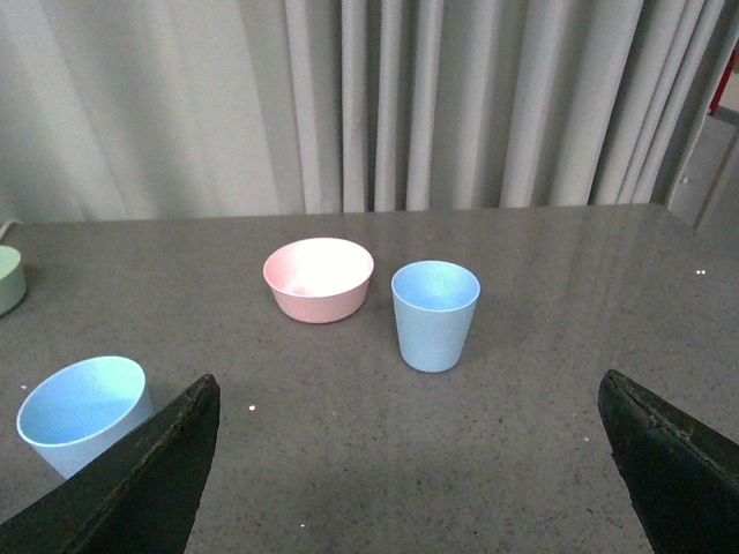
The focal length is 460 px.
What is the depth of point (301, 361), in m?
0.45
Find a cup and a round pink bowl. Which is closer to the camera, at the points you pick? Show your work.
Cup: pixel (434, 293), depth ≈ 44.9 cm
Round pink bowl: pixel (316, 277), depth ≈ 56.0 cm
Compare the depths: 44.9 < 56.0
Closer: cup
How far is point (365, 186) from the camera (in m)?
0.72
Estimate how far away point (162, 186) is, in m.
0.72
